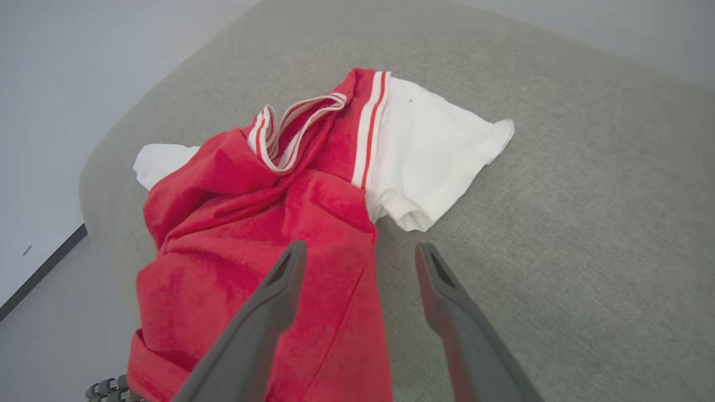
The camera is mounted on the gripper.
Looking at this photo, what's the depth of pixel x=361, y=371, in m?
Roughly 0.140 meters
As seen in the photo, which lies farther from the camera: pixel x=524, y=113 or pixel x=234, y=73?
Pixel x=234, y=73
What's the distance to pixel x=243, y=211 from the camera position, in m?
Roughly 0.191 meters
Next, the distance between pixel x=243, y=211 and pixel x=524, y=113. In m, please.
Roughly 0.230 meters
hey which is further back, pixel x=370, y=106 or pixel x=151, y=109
Pixel x=151, y=109
